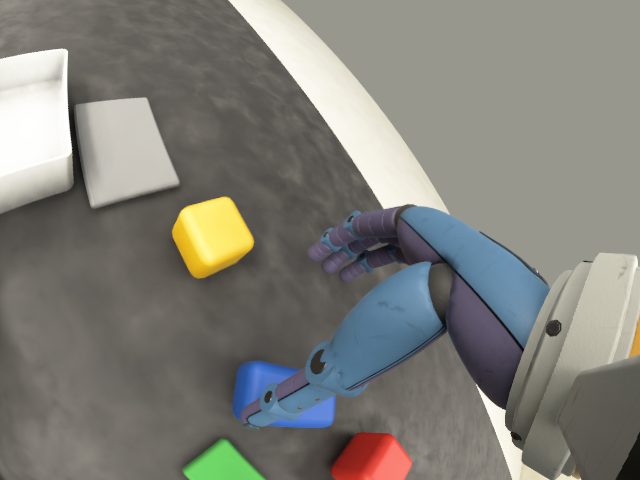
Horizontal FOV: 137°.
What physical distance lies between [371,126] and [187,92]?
10.660 ft

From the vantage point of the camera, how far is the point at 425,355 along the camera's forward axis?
38.0 centimetres

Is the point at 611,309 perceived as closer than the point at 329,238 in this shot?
Yes

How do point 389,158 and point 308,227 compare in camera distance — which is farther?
point 389,158

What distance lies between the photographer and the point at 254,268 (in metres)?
0.251

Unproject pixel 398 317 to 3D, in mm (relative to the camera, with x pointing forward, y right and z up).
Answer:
(81, 25, -25)

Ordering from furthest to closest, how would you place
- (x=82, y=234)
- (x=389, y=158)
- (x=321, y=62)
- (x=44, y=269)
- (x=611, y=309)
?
(x=321, y=62)
(x=389, y=158)
(x=82, y=234)
(x=44, y=269)
(x=611, y=309)

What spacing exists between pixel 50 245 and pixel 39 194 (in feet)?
0.139

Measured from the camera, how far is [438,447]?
0.998 ft

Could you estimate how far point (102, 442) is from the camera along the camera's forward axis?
0.098 m

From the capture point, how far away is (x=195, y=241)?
0.586ft

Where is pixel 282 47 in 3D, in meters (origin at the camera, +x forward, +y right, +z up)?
(2.621, -0.452, 2.319)

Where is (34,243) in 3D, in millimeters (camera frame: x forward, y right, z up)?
(117, -212, -3)

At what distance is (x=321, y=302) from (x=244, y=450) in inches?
6.80

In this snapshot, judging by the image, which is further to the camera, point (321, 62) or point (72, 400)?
point (321, 62)

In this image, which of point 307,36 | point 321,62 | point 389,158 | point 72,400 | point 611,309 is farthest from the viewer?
point 307,36

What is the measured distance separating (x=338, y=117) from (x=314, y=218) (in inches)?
101.24

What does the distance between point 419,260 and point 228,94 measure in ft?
1.209

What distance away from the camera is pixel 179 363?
6.53 inches

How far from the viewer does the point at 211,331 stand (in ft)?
0.640

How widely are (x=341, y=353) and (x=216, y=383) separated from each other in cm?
14.1

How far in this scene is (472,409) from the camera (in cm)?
42.0

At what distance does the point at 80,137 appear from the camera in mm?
161
